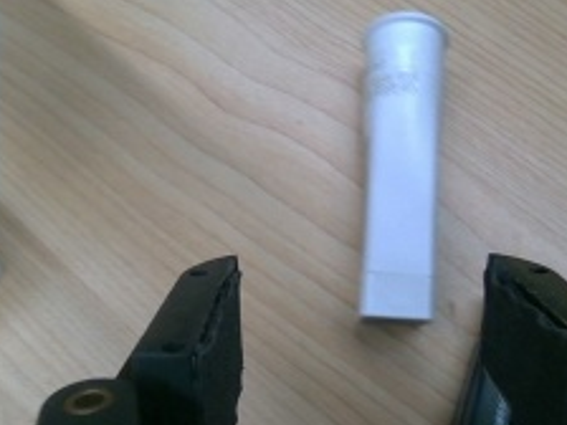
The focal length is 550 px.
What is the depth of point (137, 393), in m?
0.070
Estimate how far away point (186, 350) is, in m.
0.071
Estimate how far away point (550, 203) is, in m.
0.173
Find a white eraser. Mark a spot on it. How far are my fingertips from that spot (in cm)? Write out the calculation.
Where the fingertips would meet: at (359, 289), depth ≈ 11.2 cm
White eraser: at (408, 36), depth ≈ 15.8 cm
Ahead = object depth - fingertip depth = 15.8 - 11.2 = 4.6 cm
Right of the fingertips ≈ 1.8 cm
Down from the fingertips ≈ -7.0 cm
Distance = sqrt(ahead^2 + right^2 + down^2) = sqrt(4.6^2 + 1.8^2 + (-7.0)^2) = 8.6 cm
